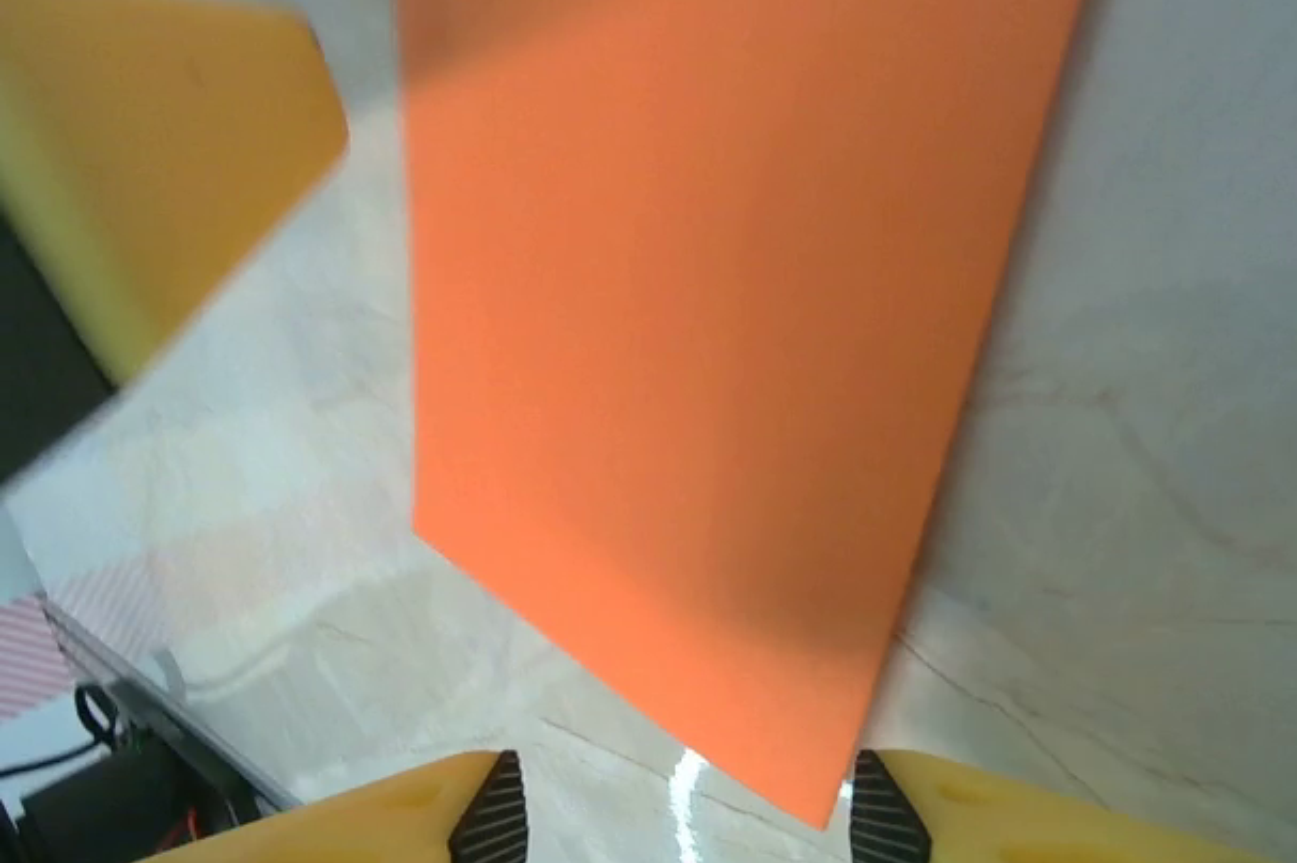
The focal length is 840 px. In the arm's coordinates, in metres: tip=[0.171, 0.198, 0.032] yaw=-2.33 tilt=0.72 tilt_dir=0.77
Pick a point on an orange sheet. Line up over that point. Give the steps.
Orange sheet: pixel (719, 189)
Going straight down, the gripper lands at: (817, 678)
Offset right in the image ≈ -0.017 m
Offset up in the image ≈ 0.060 m
Image right, in the arm's axes = (cos(yaw), sin(yaw)) = (cos(-2.33), sin(-2.33)) = (-0.688, -0.725)
Image up, in the arm's axes = (-sin(yaw), cos(yaw)) = (0.725, -0.688)
Move = offset right · image right + offset up · image up = -0.017 · (-0.688, -0.725) + 0.060 · (0.725, -0.688) = (0.055, -0.029) m
Target = tip + move = (0.171, 0.198) + (0.055, -0.029) = (0.226, 0.169) m
Length of the move = √(0.055² + (-0.029)²) = 0.062 m
Lined up before the move (within 0.02 m)? 0.062 ≥ 0.02, so no
